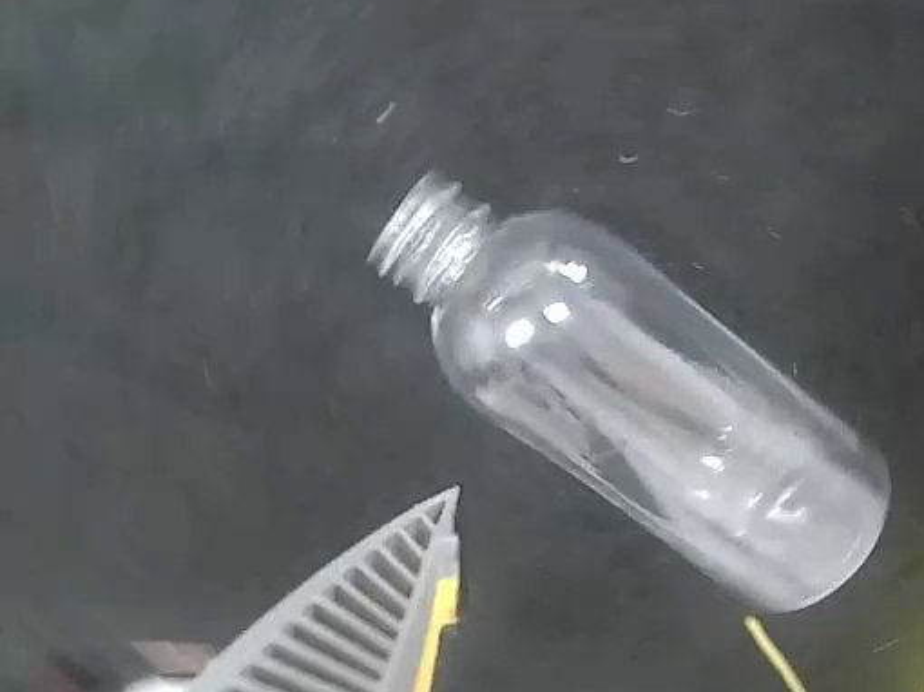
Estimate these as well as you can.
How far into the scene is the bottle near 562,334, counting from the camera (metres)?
About 0.180 metres.
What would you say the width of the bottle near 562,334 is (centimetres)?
Approximately 4.9 centimetres.
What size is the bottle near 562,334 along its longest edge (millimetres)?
It's 138 millimetres long.
